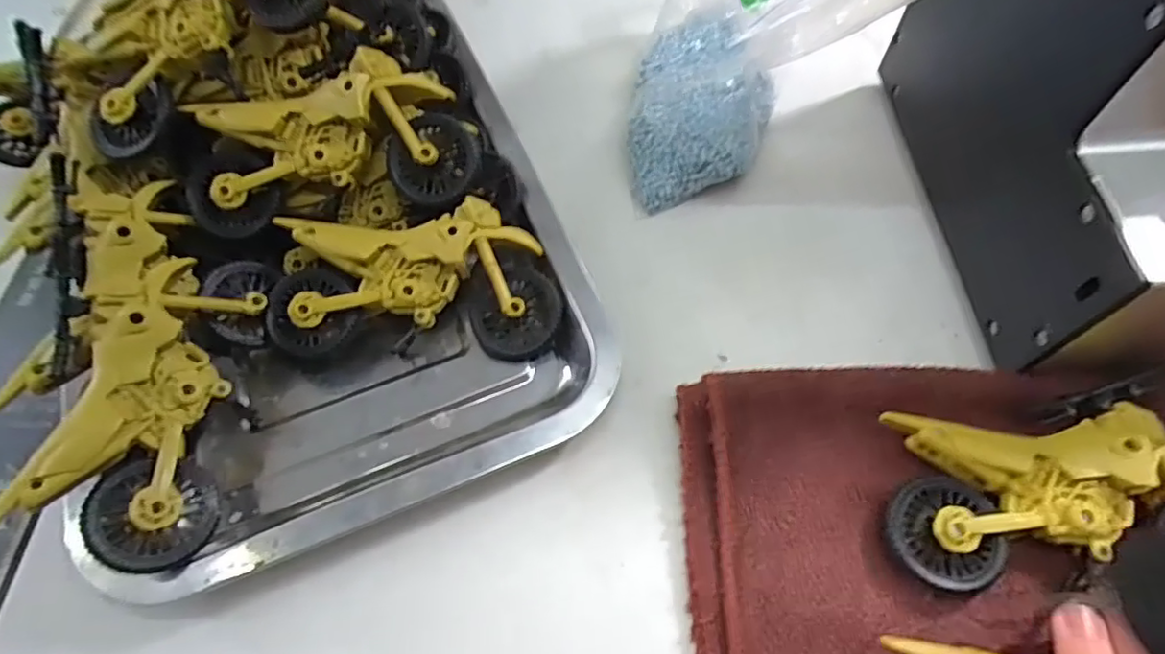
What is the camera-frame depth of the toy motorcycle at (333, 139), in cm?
25.8
